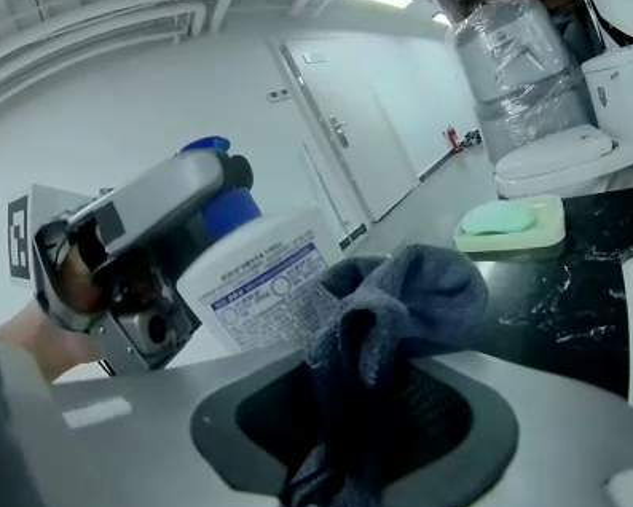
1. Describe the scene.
A gripper holds a dark blue-grey cloth in the foreground, while another handheld device is near a white bottle with a blue top on the left. To the right, a green bar of soap sits in a pale green dish on a black marbled surface. Behind are a white toilet, plastic-wrapped items and a white door in a white-walled room.
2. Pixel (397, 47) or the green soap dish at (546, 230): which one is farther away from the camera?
Pixel (397, 47) is the farther one.
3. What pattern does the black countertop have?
White marble-like veins and flecks
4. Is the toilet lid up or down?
Down
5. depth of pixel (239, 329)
Approximately 13.0 cm.
